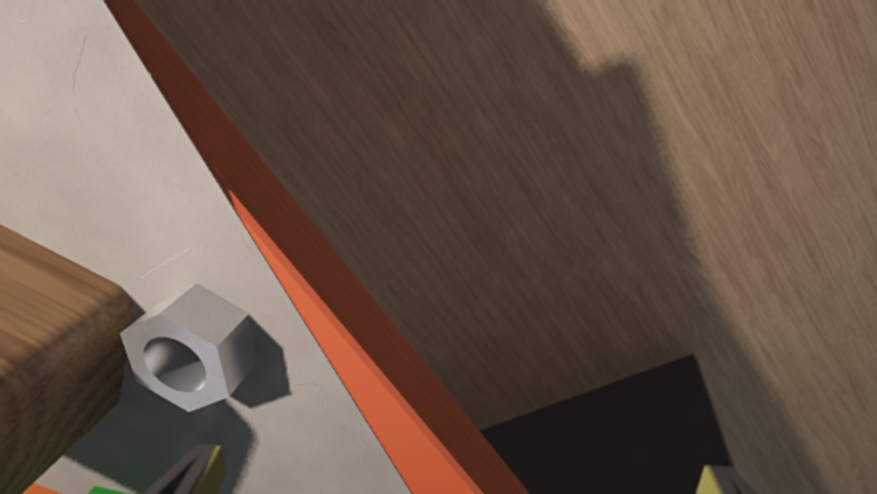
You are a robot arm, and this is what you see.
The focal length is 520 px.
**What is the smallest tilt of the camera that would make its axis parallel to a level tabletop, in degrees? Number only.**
61

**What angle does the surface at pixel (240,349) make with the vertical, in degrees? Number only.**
0

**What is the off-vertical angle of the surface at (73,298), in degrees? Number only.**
0

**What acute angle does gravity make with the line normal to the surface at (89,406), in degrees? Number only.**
90

